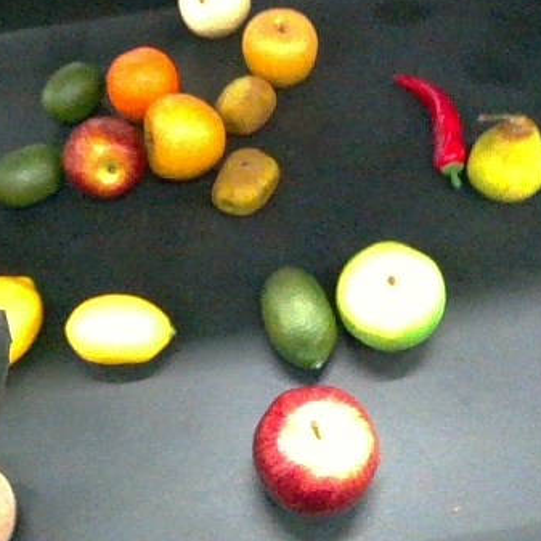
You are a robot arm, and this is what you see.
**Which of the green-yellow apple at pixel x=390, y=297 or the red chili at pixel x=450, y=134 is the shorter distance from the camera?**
The nearer one is the green-yellow apple.

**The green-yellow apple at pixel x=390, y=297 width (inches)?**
About 3.3 in.

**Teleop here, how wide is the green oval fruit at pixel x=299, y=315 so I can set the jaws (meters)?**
About 0.055 m.

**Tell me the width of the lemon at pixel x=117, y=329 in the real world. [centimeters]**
I'd estimate 5.5 cm.

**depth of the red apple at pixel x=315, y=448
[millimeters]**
It's roughly 400 mm from the lens.

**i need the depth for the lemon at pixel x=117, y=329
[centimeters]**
Depth: 49.2 cm.

